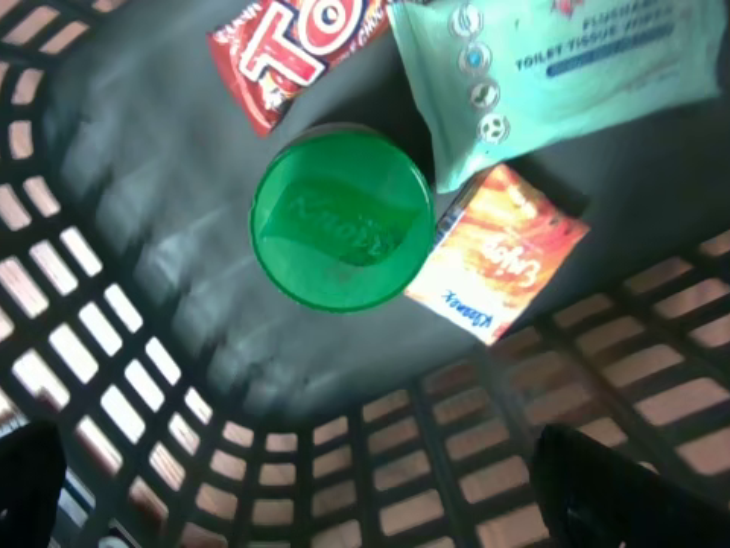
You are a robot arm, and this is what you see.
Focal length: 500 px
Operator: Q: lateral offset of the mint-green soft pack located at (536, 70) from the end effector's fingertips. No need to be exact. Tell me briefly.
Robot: Roughly 0.10 m right for the mint-green soft pack located at (536, 70).
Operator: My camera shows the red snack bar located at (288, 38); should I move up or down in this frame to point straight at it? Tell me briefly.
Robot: Should be up.
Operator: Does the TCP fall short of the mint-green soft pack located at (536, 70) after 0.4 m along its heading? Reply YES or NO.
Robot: NO
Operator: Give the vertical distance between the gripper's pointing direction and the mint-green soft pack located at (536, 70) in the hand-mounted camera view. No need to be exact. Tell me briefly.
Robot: Target offset 0.06 m up.
